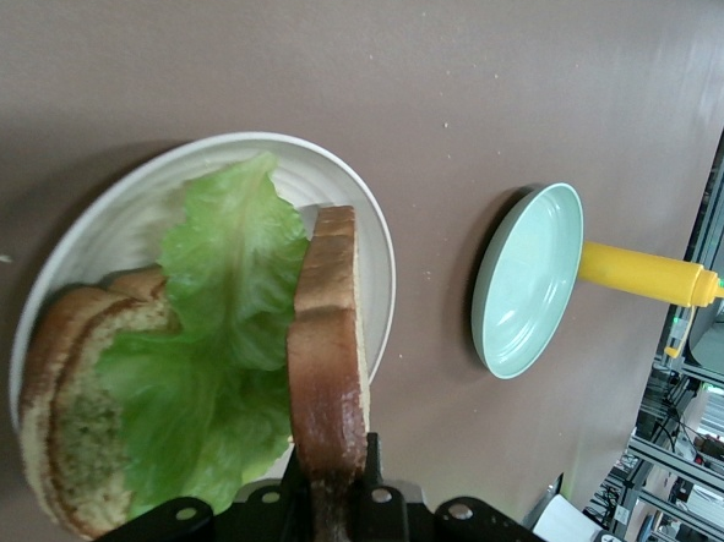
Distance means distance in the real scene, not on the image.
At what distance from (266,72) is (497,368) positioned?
369mm

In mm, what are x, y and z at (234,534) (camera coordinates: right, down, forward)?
(-27, 55, 98)

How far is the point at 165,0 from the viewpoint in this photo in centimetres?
19.3

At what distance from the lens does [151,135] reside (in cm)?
20.3

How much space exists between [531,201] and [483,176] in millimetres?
54

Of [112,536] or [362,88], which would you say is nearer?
[112,536]

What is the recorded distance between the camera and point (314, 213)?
0.27m

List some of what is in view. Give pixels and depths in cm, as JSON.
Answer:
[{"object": "bottom bread slice", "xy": [75, 409], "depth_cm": 16.6}, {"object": "plate", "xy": [118, 213], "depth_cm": 18.3}, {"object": "lettuce leaf", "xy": [221, 350], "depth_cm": 20.1}]

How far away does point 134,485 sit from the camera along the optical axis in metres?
0.19

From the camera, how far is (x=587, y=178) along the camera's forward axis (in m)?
0.57

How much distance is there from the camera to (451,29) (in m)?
0.32

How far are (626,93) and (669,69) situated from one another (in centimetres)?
17.1

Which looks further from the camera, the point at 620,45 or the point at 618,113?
the point at 618,113

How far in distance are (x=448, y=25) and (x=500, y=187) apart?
0.16 m

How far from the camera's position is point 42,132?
0.574 ft

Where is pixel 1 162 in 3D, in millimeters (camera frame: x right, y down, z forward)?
(-128, -39, 169)

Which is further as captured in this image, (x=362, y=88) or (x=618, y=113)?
(x=618, y=113)

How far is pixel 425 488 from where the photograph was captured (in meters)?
0.48
